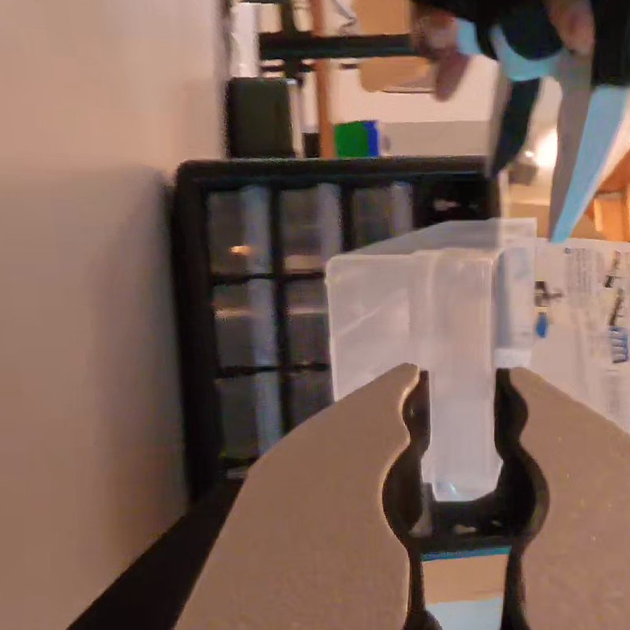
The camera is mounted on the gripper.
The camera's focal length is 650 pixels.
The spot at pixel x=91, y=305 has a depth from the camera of 12.8in.
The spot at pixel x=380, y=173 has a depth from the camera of 17.2in.
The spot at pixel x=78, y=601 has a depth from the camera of 10.9in.
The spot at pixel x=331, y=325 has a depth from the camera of 6.1in.
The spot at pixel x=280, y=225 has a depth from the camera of 17.8in.
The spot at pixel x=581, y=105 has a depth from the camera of 8.4in.
